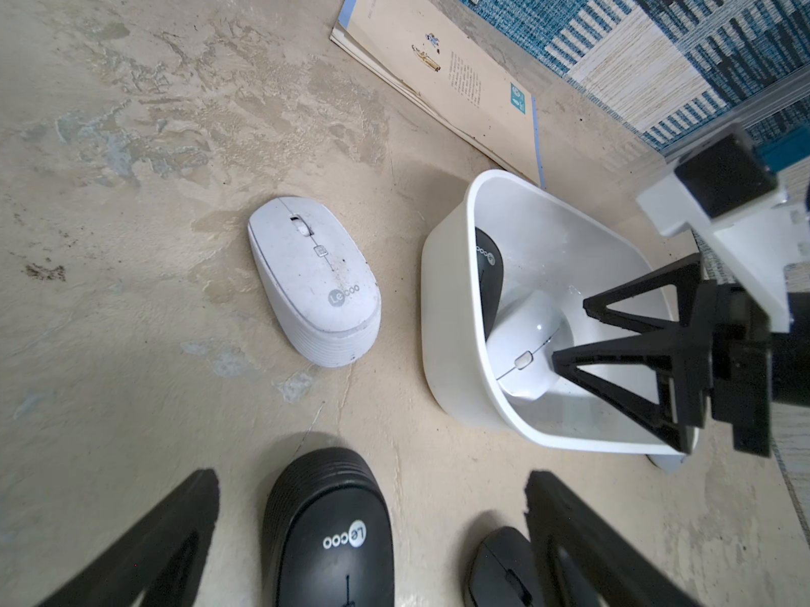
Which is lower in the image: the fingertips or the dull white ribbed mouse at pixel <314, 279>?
The fingertips are lower in the image.

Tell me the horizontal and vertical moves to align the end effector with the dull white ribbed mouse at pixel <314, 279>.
Roughly 3.3cm left and 1.5cm up.

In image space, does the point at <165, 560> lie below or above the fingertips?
The point at <165, 560> appears below the fingertips in the camera image.

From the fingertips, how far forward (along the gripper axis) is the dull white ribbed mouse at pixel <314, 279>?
9.9cm from the fingertips.

